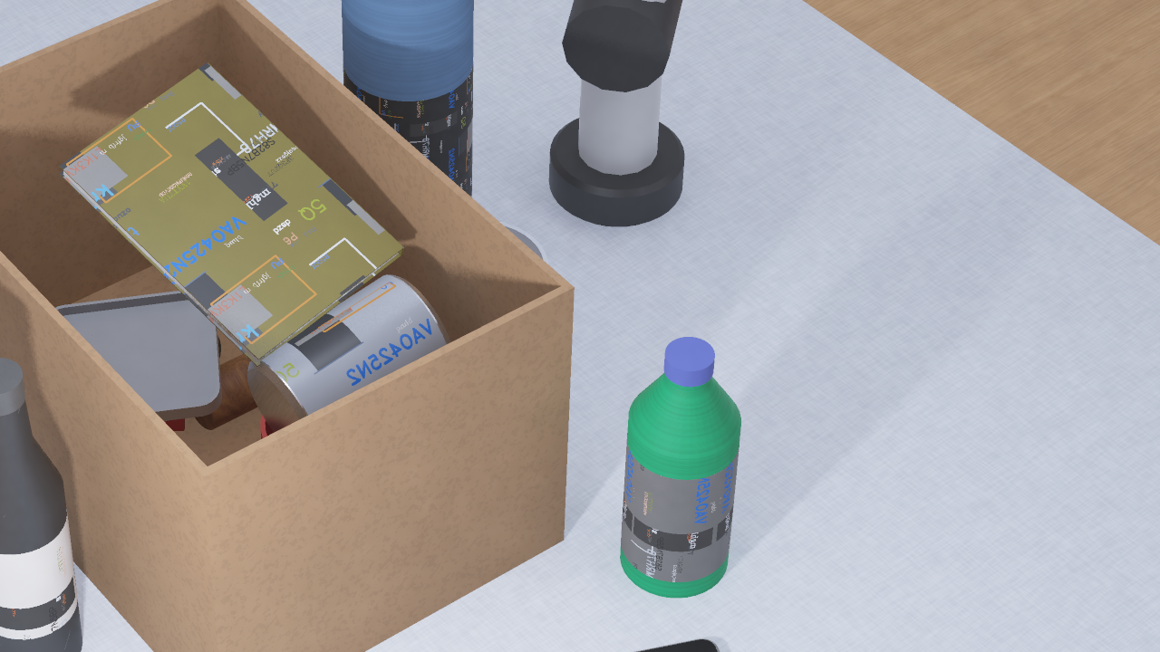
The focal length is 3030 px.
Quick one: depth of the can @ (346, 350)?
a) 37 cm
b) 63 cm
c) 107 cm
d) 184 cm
d
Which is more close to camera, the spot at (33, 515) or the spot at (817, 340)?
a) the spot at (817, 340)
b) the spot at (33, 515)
b
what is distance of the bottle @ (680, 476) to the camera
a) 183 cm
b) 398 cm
a
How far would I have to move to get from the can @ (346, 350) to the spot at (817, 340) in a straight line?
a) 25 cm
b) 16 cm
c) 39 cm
c
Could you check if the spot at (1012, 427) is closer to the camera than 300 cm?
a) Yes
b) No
a
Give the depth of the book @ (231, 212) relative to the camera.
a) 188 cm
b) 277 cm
a
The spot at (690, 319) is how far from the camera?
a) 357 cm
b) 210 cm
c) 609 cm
b
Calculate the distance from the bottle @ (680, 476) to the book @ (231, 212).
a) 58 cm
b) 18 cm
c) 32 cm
c
